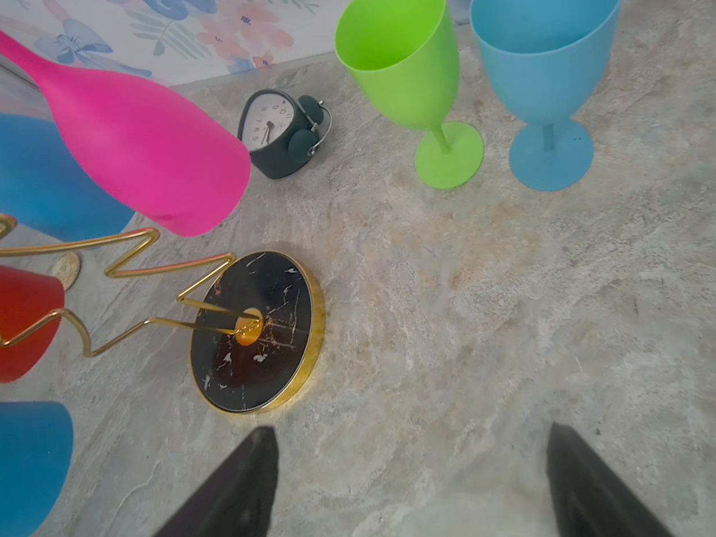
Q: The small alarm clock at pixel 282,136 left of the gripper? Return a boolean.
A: True
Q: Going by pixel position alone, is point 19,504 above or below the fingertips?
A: Below
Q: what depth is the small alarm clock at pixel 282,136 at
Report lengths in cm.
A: 42.5
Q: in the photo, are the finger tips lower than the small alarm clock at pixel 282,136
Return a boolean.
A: True
